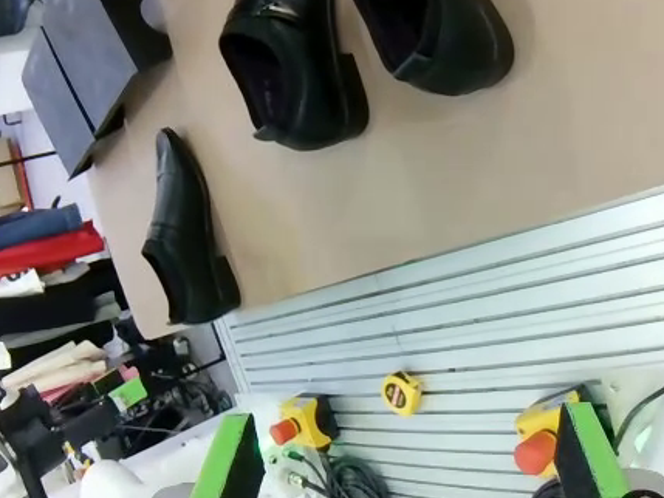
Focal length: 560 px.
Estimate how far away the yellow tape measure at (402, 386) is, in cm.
80.2
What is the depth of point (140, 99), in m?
0.81
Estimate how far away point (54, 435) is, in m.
0.48
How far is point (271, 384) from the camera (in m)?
1.04
